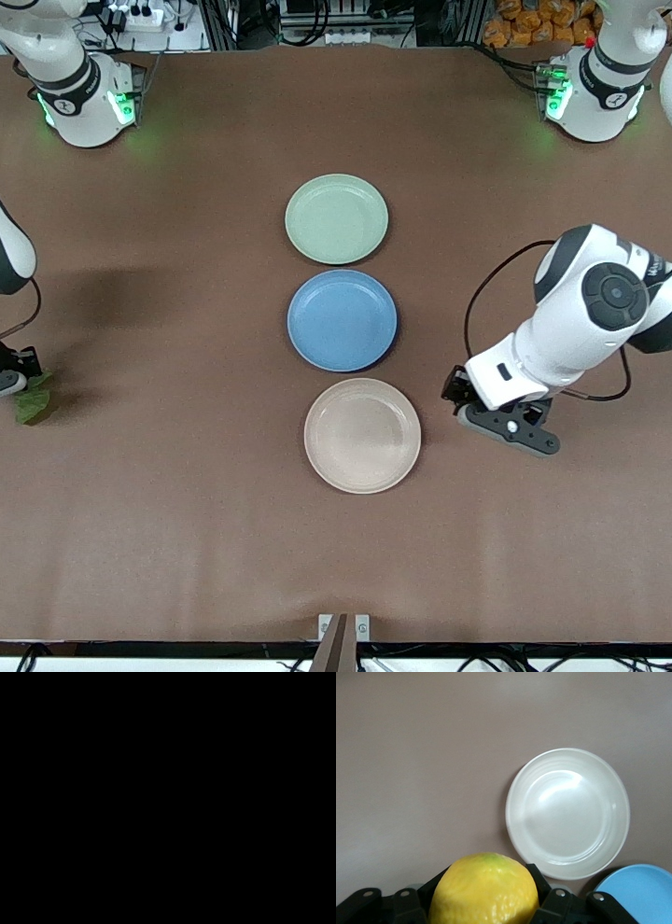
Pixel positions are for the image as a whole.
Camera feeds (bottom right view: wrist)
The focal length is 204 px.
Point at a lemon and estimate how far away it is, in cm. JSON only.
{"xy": [485, 892], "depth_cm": 9.5}
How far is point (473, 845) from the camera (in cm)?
30.2
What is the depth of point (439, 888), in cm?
10.6
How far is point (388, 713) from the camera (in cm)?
29.9
